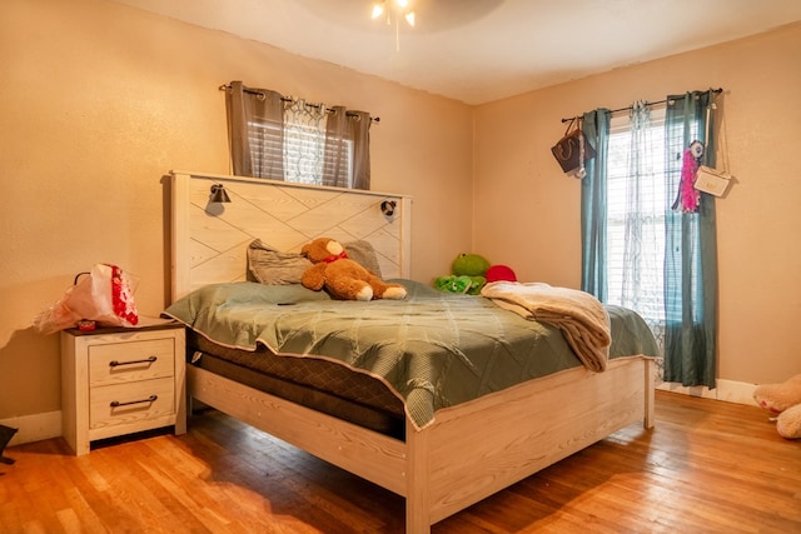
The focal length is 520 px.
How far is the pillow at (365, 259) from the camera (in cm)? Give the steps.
Opposite edges: (342, 242), (380, 267)
Physical size ≈ 32.2 cm
Size in the image = √((380 − 342)² + (267 − 242)²) = 45 px
Depth = focal length × physical size / size in the image = 520 × 32.2 / 45 = 372.1 cm
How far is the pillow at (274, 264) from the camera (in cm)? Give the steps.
Opposite edges: (247, 247), (308, 267)
Physical size ≈ 40.5 cm
Size in the image = √((308 − 247)² + (267 − 247)²) = 64 px
Depth = focal length × physical size / size in the image = 520 × 40.5 / 64 = 329.1 cm
